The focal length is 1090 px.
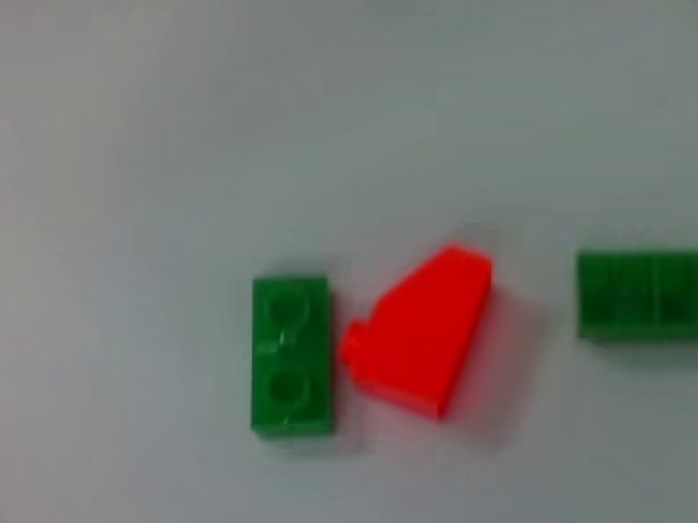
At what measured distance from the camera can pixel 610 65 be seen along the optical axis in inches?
9.69

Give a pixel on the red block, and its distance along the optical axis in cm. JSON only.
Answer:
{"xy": [420, 329], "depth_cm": 21.6}

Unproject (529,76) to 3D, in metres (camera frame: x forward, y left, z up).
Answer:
(0.247, -0.041, 0.042)

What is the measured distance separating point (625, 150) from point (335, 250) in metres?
0.068

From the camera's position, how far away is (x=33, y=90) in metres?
0.259

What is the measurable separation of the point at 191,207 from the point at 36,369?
0.047 m

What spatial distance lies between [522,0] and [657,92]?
0.038m

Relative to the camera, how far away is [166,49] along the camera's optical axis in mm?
259

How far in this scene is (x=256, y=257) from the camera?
241 millimetres

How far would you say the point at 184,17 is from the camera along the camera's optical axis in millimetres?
261

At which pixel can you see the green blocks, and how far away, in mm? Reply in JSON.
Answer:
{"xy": [292, 353], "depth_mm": 224}

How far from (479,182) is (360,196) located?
2.6cm

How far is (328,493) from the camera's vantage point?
223 millimetres

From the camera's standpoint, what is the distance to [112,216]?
24.7 cm

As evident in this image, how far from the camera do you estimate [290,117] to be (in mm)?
250

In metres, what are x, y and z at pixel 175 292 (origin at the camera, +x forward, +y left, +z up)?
(0.240, 0.037, -0.007)
